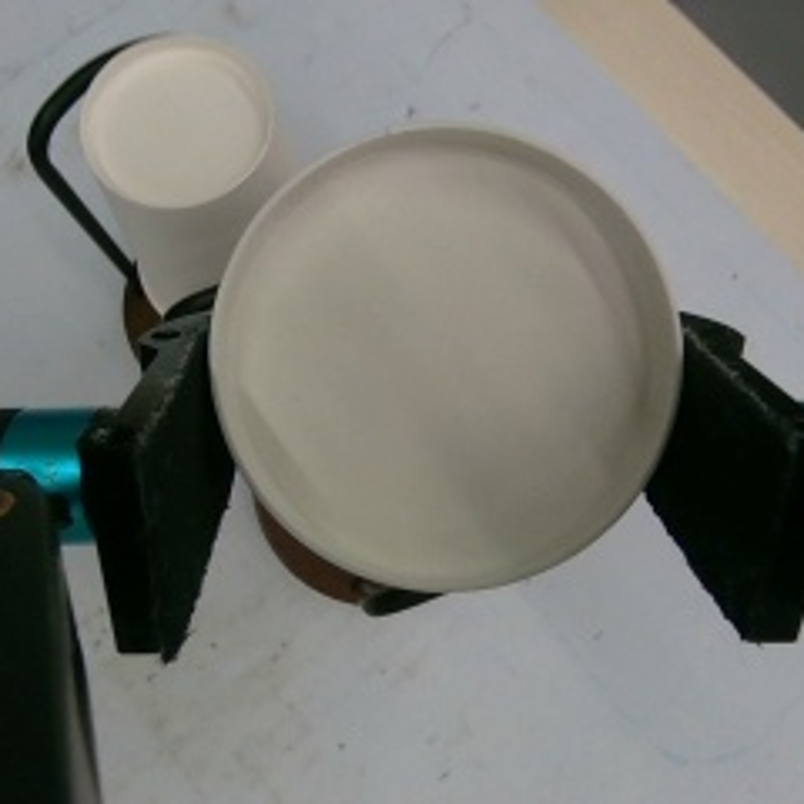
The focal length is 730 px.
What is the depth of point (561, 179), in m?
0.09
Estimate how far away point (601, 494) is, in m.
0.09
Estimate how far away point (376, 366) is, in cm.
9.6
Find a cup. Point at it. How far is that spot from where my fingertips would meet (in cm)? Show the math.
Where the fingertips would meet: at (432, 443), depth ≈ 11.2 cm
Cup: at (185, 155), depth ≈ 19.9 cm
Ahead = object depth − fingertip depth = 19.9 − 11.2 = 8.7 cm
Right of the fingertips ≈ -6.0 cm
Down from the fingertips ≈ -7.4 cm
Straight-line distance = √(ahead² + right² + down²) = √(8.7² + (-6.0)² + (-7.4)²) = 12.9 cm
